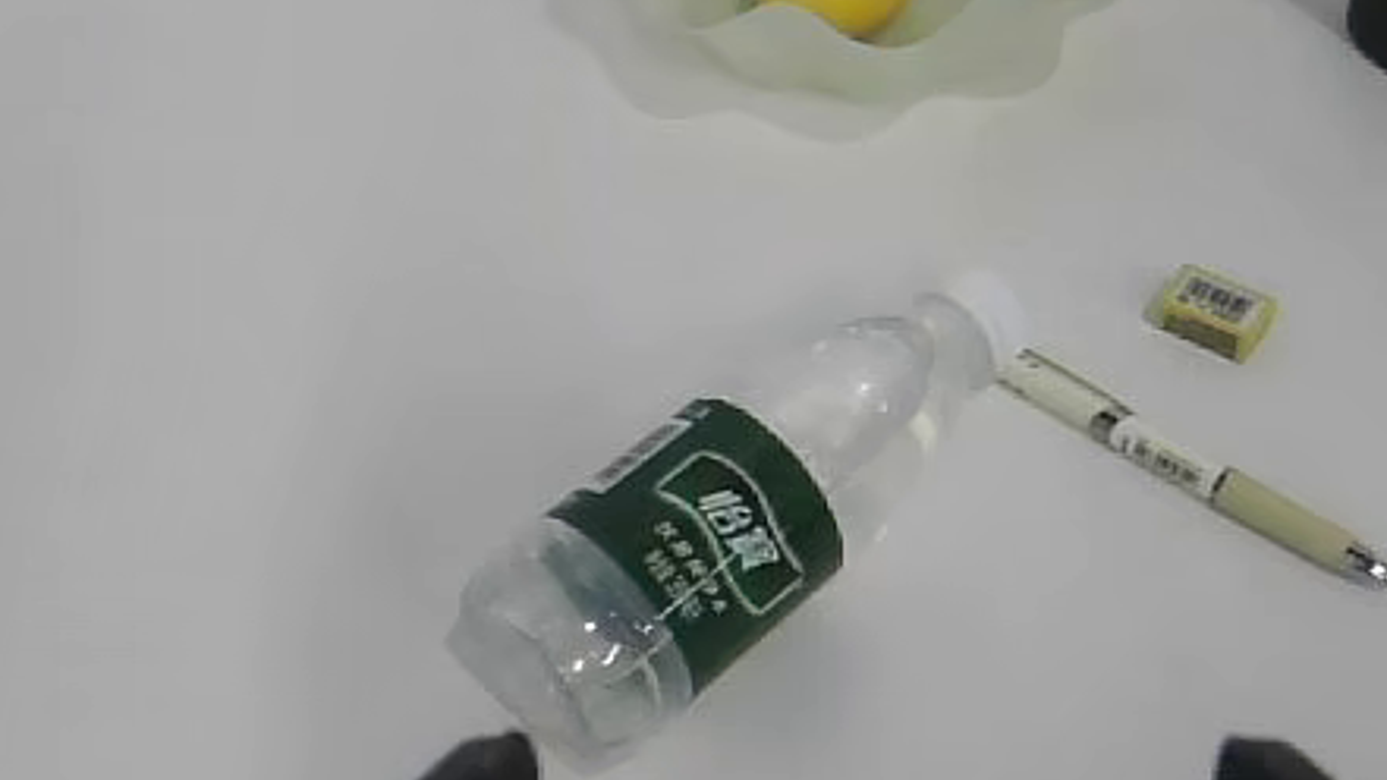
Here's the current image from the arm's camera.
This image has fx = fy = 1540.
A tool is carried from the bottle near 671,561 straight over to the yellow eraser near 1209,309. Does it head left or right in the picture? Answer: Right.
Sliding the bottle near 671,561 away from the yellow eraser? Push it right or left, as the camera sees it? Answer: Left.
